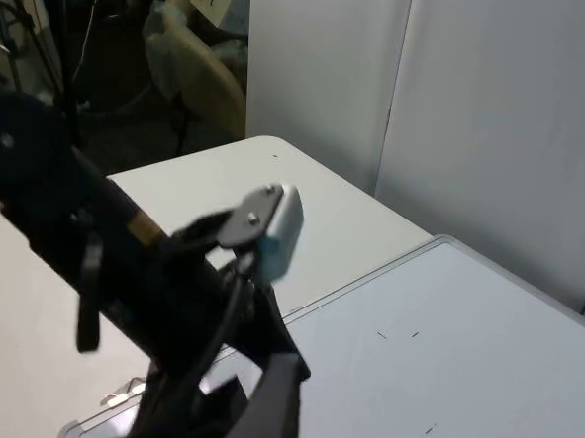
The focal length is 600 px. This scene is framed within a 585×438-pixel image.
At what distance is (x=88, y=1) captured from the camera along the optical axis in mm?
2800

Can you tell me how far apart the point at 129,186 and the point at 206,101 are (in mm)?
1129

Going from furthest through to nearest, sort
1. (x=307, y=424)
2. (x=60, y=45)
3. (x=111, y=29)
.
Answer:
(x=111, y=29), (x=60, y=45), (x=307, y=424)

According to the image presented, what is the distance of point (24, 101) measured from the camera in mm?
284

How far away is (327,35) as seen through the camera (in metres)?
1.027

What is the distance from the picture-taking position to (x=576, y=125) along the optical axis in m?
0.725

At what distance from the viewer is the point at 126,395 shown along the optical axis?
0.606 m

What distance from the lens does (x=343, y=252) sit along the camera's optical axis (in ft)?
2.767

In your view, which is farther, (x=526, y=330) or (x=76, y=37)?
(x=76, y=37)

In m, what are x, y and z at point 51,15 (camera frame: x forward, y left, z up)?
(2.289, 0.896, 0.760)

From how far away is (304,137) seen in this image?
1162 millimetres

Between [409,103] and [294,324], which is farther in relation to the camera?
[409,103]

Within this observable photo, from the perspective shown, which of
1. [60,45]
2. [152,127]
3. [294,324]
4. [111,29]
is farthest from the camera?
[111,29]

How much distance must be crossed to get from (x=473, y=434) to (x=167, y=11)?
1776 millimetres

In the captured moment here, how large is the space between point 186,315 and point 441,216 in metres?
0.684

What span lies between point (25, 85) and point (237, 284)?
2.349 meters

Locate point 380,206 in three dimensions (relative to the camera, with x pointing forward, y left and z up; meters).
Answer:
(0.955, -0.139, 0.020)

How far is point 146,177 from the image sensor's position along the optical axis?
0.970 m

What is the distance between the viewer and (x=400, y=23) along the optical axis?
0.897m

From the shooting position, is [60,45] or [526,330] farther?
[60,45]

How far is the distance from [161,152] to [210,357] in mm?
2298

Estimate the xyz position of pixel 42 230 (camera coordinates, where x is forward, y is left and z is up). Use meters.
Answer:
(0.293, 0.121, -0.006)
